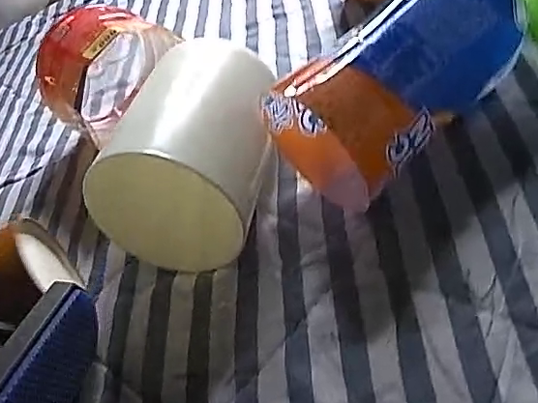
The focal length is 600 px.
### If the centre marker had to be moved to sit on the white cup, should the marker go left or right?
left

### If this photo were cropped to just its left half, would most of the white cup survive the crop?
yes

